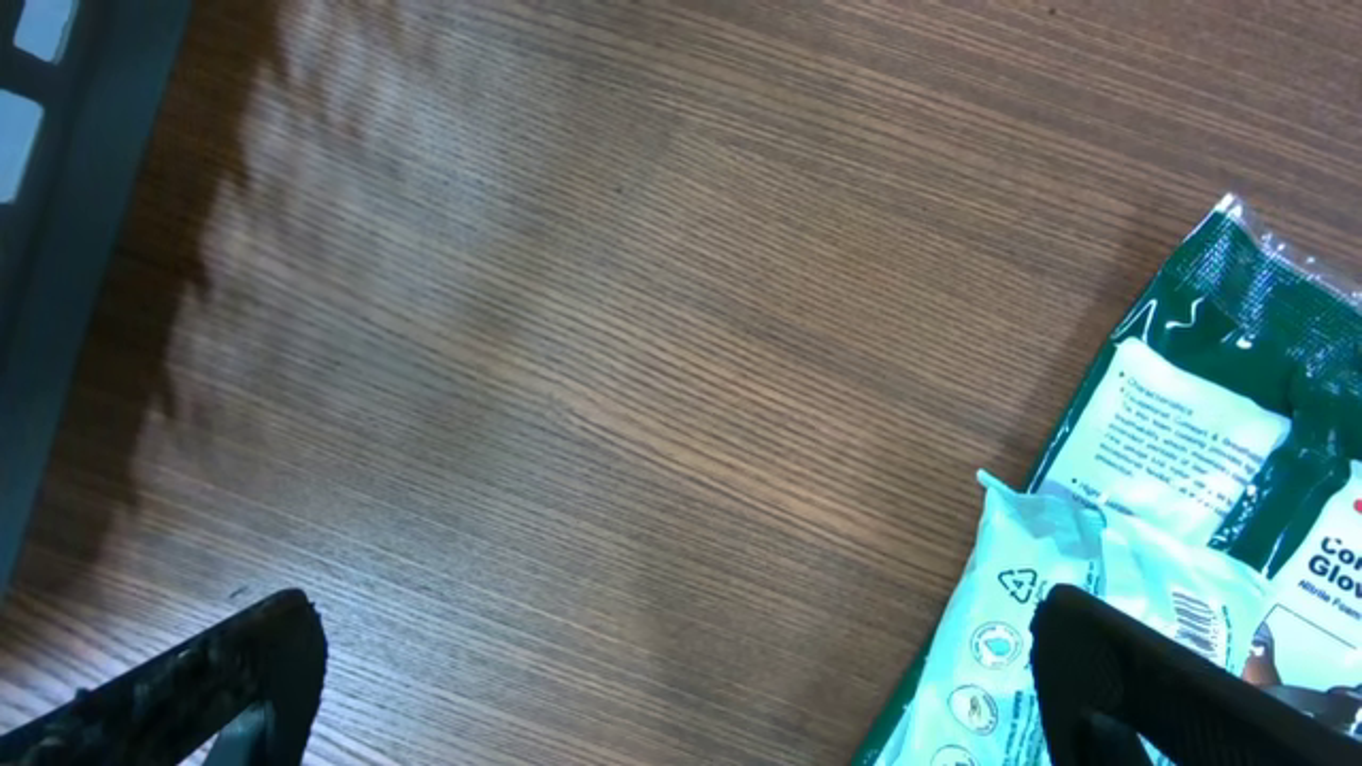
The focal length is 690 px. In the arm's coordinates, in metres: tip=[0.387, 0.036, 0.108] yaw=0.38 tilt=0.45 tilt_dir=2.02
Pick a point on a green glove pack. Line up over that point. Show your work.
Green glove pack: at (1192, 490)
Going straight down, the gripper lands at: (694, 492)
Error right in the picture ~ 0.146 m
Error up in the picture ~ 0.004 m
Picture right, in the arm's axes = (cos(yaw), sin(yaw)) = (cos(0.38), sin(0.38)) = (0.929, 0.371)
Picture up, in the arm's axes = (-sin(yaw), cos(yaw)) = (-0.371, 0.929)
Move = error right * picture right + error up * picture up = 0.146 * (0.929, 0.371) + 0.004 * (-0.371, 0.929) = (0.134, 0.058) m
Target = tip + move = (0.387, 0.036) + (0.134, 0.058) = (0.521, 0.094) m
Length of the move = sqrt(0.134**2 + 0.058**2) = 0.146 m
Already lined up (within 0.02 m)? 0.146 >= 0.02, so no
